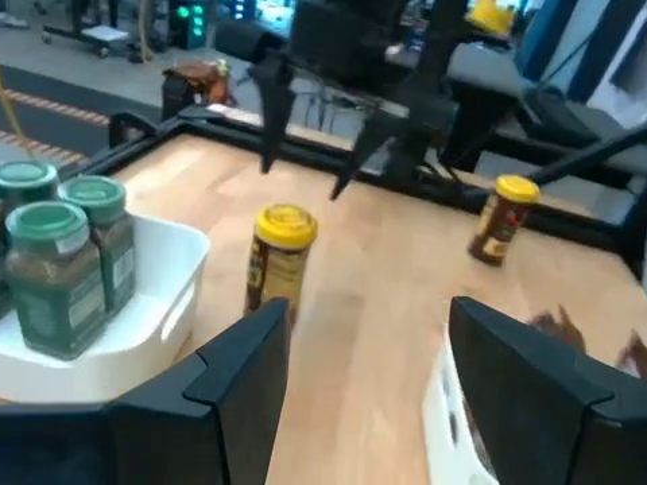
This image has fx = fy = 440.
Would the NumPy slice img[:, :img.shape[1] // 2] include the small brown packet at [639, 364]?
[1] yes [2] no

2

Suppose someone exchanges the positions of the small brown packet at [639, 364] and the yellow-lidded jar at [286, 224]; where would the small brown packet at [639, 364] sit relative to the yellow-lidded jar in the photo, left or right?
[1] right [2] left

2

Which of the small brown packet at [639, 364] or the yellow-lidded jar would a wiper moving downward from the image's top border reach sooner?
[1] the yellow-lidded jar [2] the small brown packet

1

